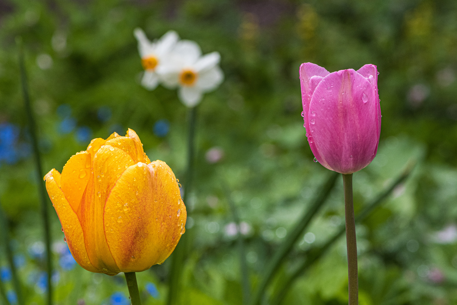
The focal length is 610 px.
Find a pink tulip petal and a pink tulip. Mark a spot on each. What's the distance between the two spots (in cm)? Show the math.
Pink tulip petal: at (307, 97), depth: about 30.2 cm
Pink tulip: at (342, 115), depth: about 29.2 cm
Offset across the image: about 1.8 cm
Depth offset = 30.2 - 29.2 = 1.0 cm
Distance = sqrt(offset across the image^2 + depth offset^2) = sqrt(1.8^2 + 1.0^2) = 2.1 cm
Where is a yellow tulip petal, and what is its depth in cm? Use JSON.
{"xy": [96, 203], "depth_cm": 28.6}
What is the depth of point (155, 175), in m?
0.28
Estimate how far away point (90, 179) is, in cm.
28.7
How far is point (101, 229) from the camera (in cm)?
28.5
